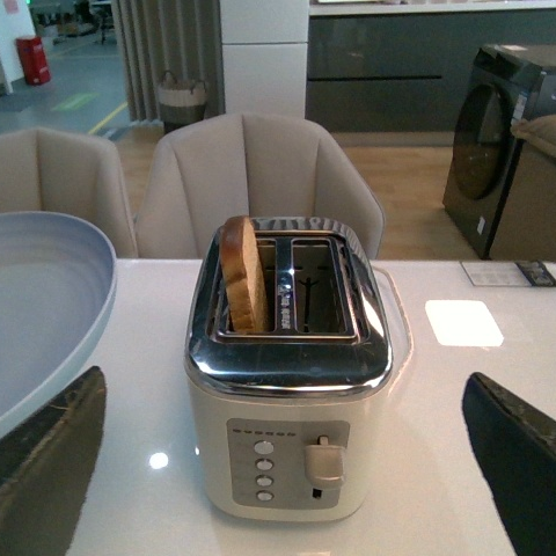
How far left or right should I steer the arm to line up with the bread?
0.014 m to the left.
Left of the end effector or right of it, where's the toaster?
Right.
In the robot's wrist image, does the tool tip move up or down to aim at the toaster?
Down.
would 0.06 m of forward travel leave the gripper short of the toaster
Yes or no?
Yes.
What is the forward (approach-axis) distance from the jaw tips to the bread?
Approx. 0.243 m.
